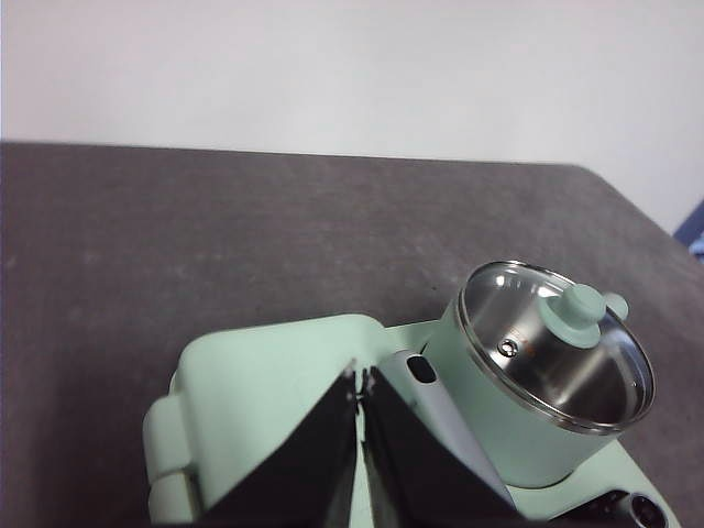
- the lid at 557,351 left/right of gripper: Right
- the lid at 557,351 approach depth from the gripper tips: 0.254 meters
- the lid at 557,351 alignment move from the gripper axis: 0.165 meters right / 0.144 meters down
